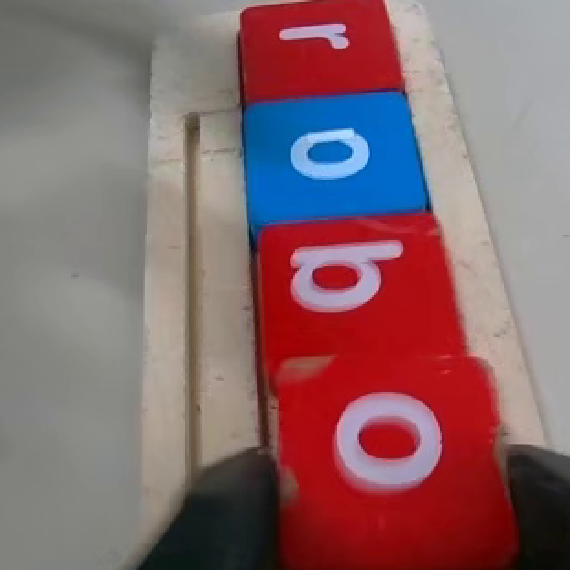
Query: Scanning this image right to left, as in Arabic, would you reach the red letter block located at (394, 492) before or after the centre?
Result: before
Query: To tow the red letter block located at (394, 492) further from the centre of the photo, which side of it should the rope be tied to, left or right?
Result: right
